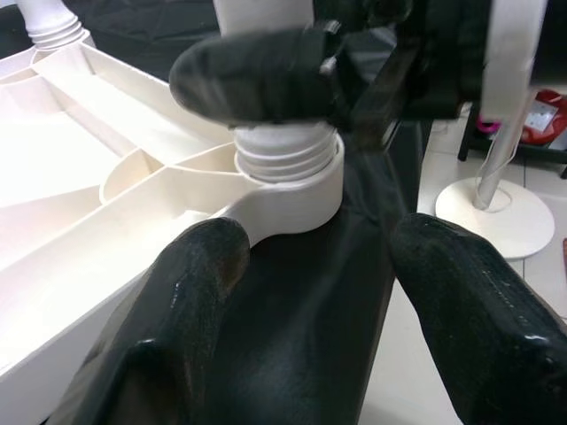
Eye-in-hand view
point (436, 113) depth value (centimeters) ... 11.4
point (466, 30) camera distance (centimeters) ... 9.3
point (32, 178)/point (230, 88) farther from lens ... point (32, 178)
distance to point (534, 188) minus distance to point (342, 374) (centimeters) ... 76.9
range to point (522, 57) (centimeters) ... 9.1
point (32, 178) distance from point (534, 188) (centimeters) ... 105.6
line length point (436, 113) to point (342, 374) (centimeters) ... 10.7
